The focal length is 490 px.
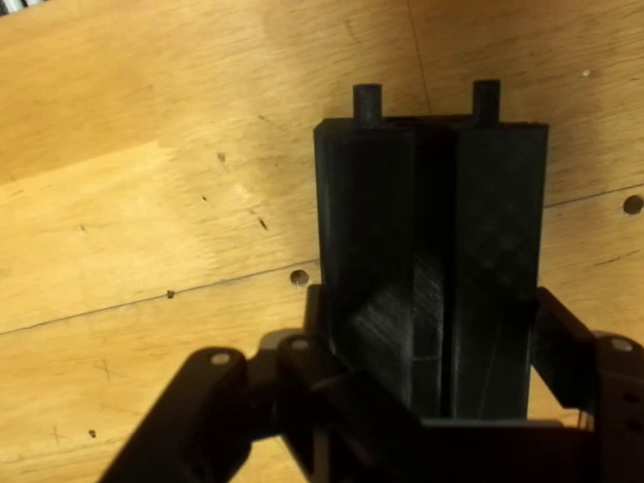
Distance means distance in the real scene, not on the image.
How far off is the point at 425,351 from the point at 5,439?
289mm

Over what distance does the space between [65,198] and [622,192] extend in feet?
0.864

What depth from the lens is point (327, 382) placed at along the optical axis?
0.099m

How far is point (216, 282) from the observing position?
0.256 meters

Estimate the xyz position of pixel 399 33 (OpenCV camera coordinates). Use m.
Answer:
(0.032, -0.086, 0.203)

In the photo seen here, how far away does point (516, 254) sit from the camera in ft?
0.480

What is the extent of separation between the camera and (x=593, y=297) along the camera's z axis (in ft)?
0.780

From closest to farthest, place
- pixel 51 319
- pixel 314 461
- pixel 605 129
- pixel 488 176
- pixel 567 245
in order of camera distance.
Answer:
pixel 314 461, pixel 488 176, pixel 605 129, pixel 567 245, pixel 51 319

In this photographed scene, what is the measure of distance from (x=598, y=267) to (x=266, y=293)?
6.44 inches

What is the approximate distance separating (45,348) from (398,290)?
0.751ft

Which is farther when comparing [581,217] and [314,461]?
[581,217]

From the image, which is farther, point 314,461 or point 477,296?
point 477,296

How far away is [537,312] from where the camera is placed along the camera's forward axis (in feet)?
0.492

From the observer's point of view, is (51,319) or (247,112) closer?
(247,112)

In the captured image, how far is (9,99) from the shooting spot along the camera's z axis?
231 mm

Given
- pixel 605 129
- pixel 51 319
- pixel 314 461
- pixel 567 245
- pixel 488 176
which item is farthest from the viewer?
pixel 51 319

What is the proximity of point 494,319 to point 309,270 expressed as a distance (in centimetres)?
11.3

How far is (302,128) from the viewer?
22.2 centimetres

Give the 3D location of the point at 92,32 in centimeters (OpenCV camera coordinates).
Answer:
(-9.9, -9.0, 21.6)

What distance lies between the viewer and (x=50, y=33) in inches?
8.57

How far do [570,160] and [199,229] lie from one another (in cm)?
17.6

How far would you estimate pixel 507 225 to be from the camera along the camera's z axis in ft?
0.471

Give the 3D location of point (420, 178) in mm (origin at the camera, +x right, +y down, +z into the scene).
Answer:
(29, -19, 145)
